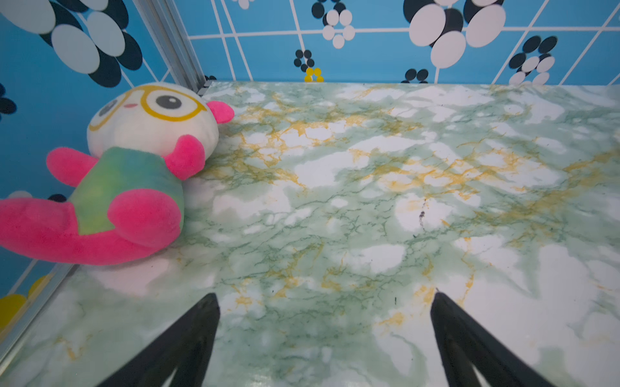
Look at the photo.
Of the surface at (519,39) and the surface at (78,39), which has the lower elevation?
surface at (519,39)
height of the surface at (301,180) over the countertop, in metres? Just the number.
0.00
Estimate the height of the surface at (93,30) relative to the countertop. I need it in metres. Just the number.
0.10
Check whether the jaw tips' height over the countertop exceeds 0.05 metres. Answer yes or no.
Yes
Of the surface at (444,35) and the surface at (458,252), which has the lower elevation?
surface at (458,252)
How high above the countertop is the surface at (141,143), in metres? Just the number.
0.07
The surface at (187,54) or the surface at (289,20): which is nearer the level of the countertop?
surface at (187,54)
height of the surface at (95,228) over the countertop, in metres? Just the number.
0.05
